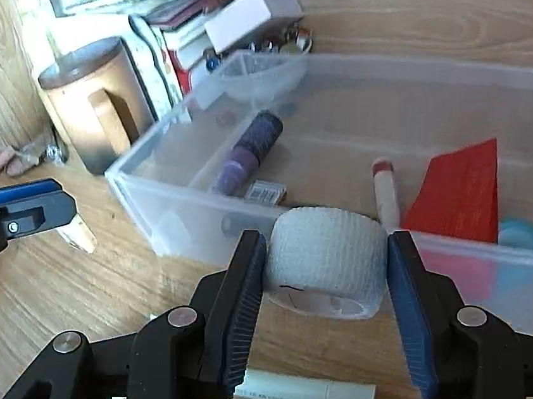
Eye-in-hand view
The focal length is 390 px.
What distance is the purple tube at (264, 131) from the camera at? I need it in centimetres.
30.8 cm
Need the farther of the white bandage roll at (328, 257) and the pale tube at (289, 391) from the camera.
The pale tube
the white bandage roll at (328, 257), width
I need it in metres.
0.034 m
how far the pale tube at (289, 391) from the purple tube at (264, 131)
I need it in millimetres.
200 mm
